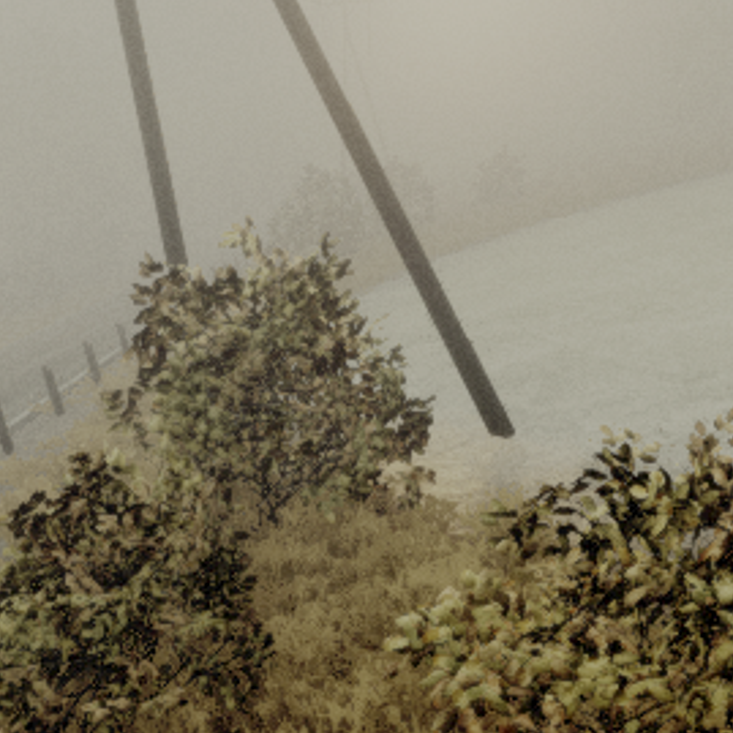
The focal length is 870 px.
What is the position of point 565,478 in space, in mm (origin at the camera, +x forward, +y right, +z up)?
(9563, 2004, -1214)

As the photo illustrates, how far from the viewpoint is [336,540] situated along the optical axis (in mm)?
8310

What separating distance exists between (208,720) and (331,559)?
2479mm

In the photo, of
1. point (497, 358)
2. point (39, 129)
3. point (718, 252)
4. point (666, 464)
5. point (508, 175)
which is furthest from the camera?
point (39, 129)

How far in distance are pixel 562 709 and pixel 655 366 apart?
34.6 feet

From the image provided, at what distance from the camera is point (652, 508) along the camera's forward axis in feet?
11.1

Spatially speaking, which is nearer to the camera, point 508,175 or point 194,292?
point 194,292

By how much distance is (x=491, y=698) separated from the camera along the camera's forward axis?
3.07 m

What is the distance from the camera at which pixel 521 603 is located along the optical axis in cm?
344

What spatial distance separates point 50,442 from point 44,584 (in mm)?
10177

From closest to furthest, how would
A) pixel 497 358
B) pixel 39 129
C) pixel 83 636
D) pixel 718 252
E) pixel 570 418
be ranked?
pixel 83 636, pixel 570 418, pixel 497 358, pixel 718 252, pixel 39 129

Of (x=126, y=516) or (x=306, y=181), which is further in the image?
(x=306, y=181)

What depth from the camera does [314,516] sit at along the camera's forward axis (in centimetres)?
822

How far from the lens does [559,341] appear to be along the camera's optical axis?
16.0m

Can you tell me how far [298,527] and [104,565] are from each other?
10.3ft

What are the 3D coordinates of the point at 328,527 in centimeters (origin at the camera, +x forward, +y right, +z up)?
(829, -40, -156)

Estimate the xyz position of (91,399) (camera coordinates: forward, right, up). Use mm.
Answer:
(17762, -5864, -708)

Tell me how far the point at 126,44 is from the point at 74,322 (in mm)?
24793

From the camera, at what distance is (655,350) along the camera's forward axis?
46.9 ft

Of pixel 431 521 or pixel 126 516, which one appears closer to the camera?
pixel 126 516

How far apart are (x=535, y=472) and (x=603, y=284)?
1166cm
